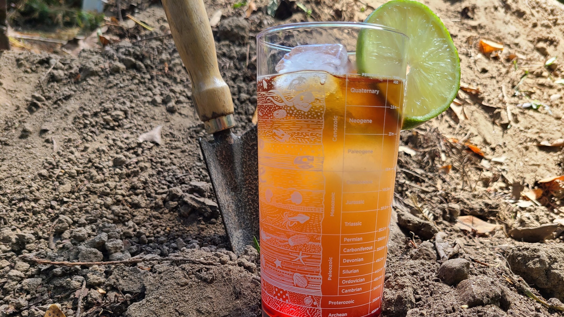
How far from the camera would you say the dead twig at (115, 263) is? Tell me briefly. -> Roughly 0.337 meters.
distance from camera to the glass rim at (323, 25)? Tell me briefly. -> 0.242 meters from the camera.
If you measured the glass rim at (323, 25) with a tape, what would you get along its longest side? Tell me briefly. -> Best guess, 0.075 meters.
